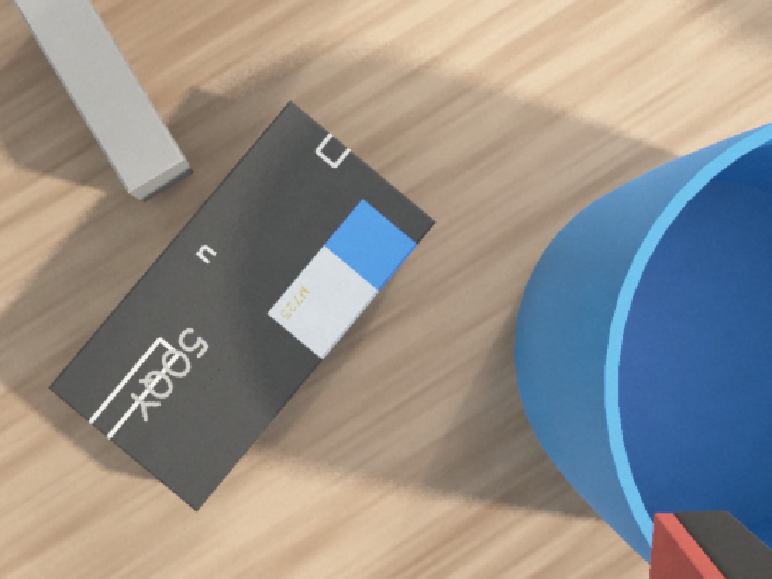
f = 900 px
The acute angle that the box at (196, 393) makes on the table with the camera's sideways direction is 50 degrees.
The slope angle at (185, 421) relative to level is 0 degrees.
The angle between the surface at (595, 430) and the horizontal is 89 degrees.
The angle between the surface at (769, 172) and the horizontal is 85 degrees.
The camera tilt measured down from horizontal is 83 degrees.
